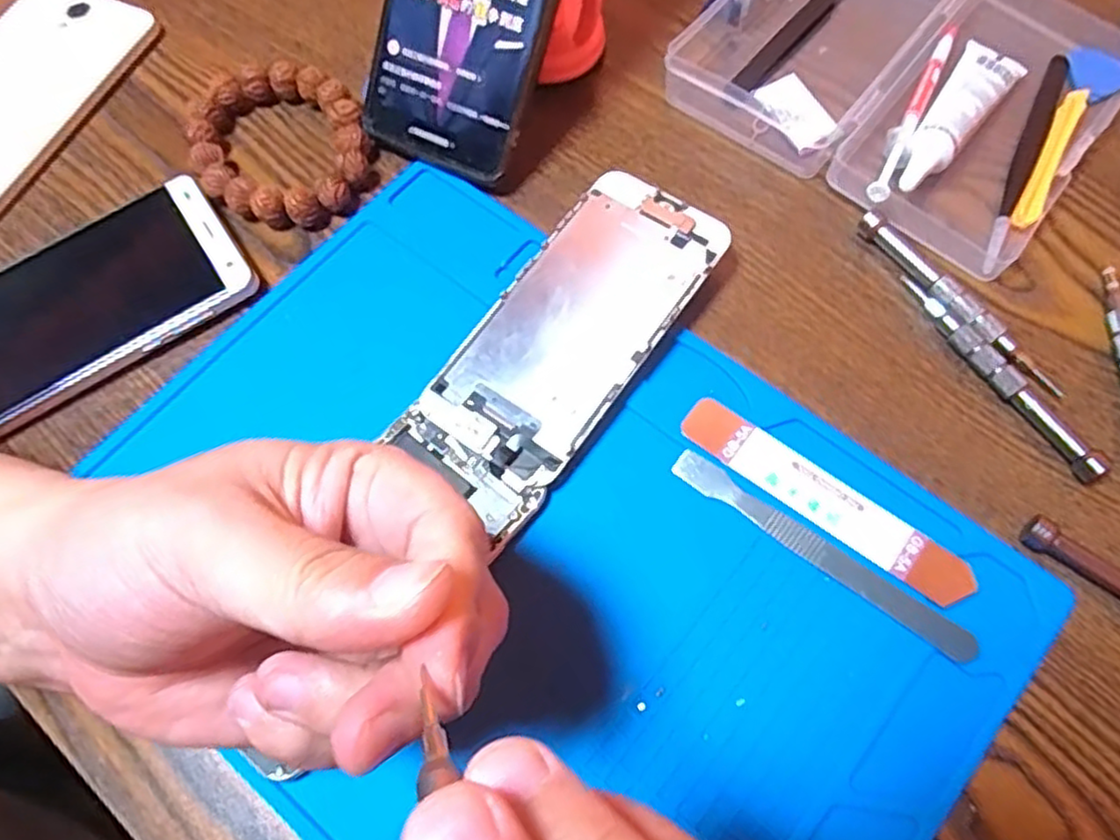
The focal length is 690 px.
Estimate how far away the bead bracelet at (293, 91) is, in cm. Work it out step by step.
Edges: (188, 151), (378, 152)
Physical span across the line of sight ≈ 8.7 cm
Span in the image = √((378 - 188)² + (152 - 151)²) = 190 px
Depth = focal length · physical span / span in the image = 690 · 8.7 / 190 = 31.6 cm
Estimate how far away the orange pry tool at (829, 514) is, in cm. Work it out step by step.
Edges: (688, 412), (970, 596)
Physical span across the line of sight ≈ 12.6 cm
Span in the image = √((970 - 688)² + (596 - 412)²) = 337 px
Depth = focal length · physical span / span in the image = 690 · 12.6 / 337 = 25.8 cm
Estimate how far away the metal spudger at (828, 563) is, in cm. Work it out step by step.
Edges: (679, 459), (975, 656)
Physical span across the line of sight ≈ 12.9 cm
Span in the image = √((975 - 679)² + (656 - 459)²) = 356 px
Depth = focal length · physical span / span in the image = 690 · 12.9 / 356 = 25.0 cm
